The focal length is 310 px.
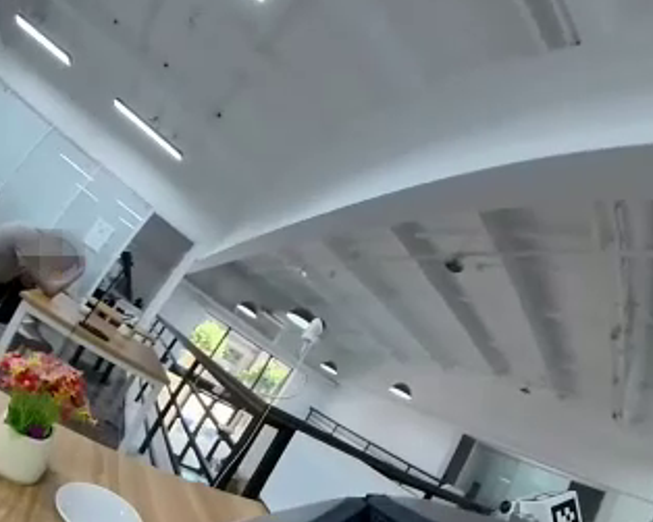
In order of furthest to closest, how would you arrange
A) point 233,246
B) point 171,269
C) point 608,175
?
point 171,269
point 233,246
point 608,175

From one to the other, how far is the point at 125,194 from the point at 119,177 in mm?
285

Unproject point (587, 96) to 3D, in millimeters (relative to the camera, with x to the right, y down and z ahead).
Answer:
(1088, -784, 1084)

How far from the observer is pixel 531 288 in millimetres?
3490

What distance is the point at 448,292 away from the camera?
4.779m

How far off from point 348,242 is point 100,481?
16.592 ft

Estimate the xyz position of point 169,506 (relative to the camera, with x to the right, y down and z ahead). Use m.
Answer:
(-0.352, 0.497, 0.503)

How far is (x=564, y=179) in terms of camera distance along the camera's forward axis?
938mm

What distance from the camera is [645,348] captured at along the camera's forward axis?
2.526 m

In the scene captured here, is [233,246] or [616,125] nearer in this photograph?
[616,125]

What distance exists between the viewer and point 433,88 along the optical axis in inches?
97.88

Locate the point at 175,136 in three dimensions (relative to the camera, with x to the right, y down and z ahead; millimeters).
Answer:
(-2623, -2257, 5350)

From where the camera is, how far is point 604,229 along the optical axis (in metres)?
2.081

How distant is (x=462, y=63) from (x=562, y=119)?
1.433 m

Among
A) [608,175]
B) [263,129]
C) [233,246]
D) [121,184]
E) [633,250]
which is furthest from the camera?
[121,184]

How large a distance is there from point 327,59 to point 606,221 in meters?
2.793

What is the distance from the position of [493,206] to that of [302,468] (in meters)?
1.223

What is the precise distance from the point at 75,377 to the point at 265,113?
4082 mm

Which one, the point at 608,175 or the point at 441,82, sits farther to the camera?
the point at 441,82

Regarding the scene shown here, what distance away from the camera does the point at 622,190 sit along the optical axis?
2.626ft

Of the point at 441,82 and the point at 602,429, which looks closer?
the point at 441,82

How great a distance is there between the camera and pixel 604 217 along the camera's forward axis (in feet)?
6.623

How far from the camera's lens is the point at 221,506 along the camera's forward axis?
24.89 inches
